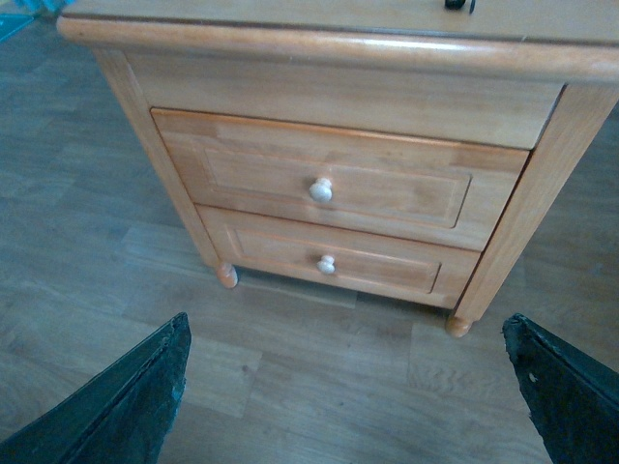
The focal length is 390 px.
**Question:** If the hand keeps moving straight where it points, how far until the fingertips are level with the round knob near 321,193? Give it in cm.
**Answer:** 30.0 cm more.

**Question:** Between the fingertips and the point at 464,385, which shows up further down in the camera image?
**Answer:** The point at 464,385 is further down in the camera image.

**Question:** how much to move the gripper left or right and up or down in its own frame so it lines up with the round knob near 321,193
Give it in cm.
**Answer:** Move 0.3 cm right and 9.5 cm down.

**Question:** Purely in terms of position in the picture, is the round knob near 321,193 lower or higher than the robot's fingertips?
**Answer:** In the picture, the round knob near 321,193 appears higher than the robot's fingertips.

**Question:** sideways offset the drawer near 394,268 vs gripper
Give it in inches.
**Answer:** My estimate is 4.1 in right.

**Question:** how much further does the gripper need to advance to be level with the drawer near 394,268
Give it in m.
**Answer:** About 0.350 m.

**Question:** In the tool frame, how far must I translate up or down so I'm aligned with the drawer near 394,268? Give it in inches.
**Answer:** Go 8.9 in down.

